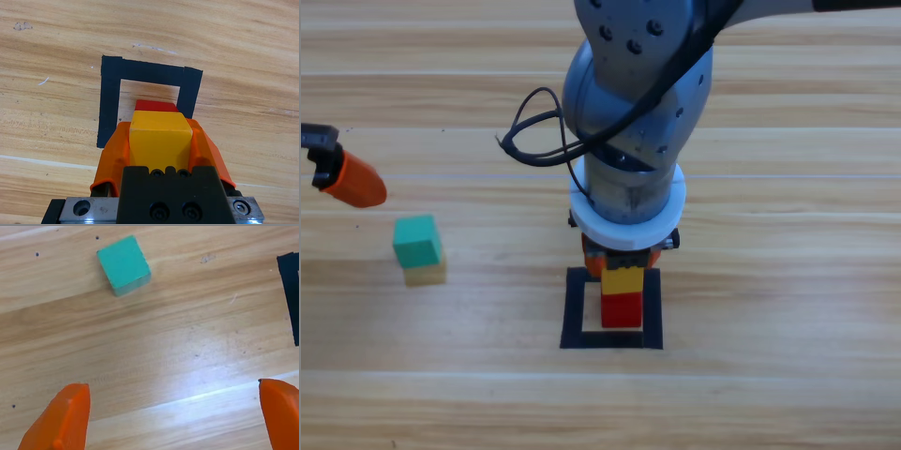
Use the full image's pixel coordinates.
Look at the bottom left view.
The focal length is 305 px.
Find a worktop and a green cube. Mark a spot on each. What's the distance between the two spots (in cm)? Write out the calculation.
Worktop: pixel (165, 366), depth ~ 34.1 cm
Green cube: pixel (124, 264), depth ~ 29.0 cm
Difference across the image ~ 10.5 cm
Depth difference = 34.1 - 29.0 = 5.1 cm
Total distance = sqrt(difference across the image**2 + depth difference**2) = sqrt(10.5**2 + 5.1**2) = 11.7 cm
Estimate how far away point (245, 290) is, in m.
0.338
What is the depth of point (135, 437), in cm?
34.5
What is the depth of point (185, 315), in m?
0.337
